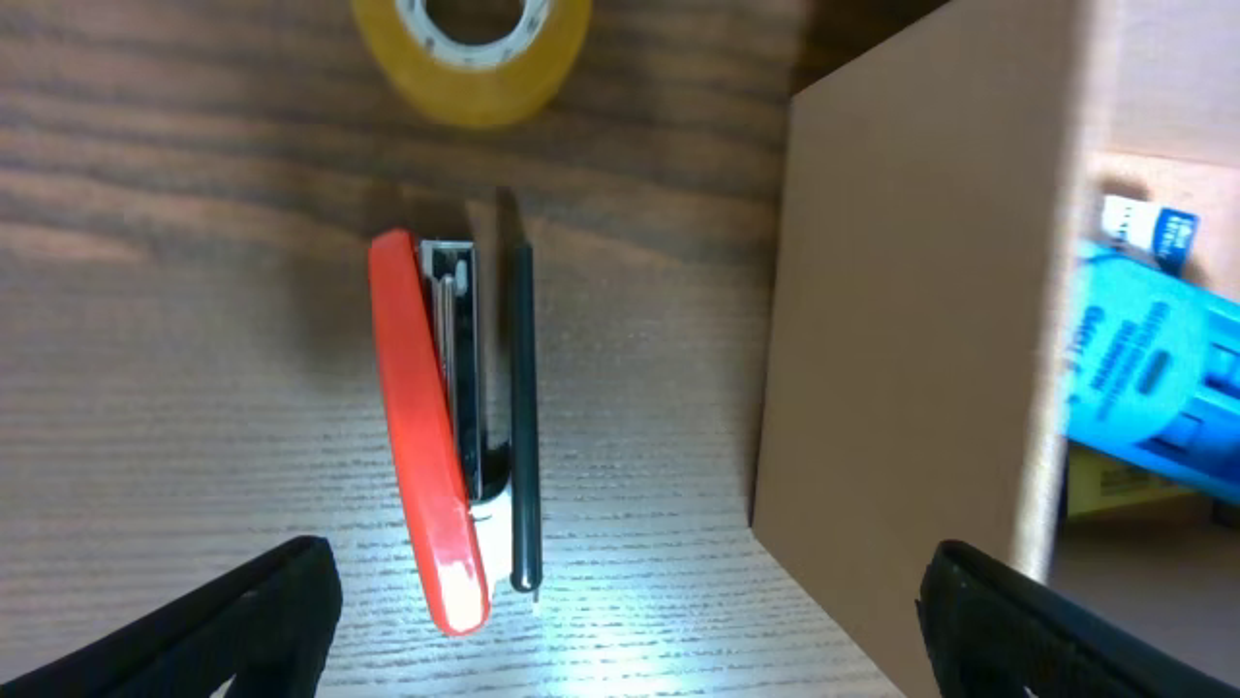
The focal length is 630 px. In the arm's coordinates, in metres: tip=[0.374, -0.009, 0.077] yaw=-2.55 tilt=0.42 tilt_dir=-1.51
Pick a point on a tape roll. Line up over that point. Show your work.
Tape roll: pixel (479, 86)
Spot straight below the gripper: (551, 436)
Offset right in the image: about -0.019 m
Offset up in the image: about 0.091 m
Image right, in the arm's axes = (cos(yaw), sin(yaw)) = (cos(-2.55), sin(-2.55)) = (-0.830, -0.558)
Image up, in the arm's axes = (-sin(yaw), cos(yaw)) = (0.558, -0.830)
Move = offset right * image right + offset up * image up = -0.019 * (-0.830, -0.558) + 0.091 * (0.558, -0.830) = (0.067, -0.065) m
Goal = tip + move = (0.374, -0.009) + (0.067, -0.065) = (0.441, -0.074) m
Length of the move = sqrt(0.067^2 + (-0.065)^2) = 0.093 m
Lined up before moving (within 0.02 m)? 0.093 >= 0.02, so no
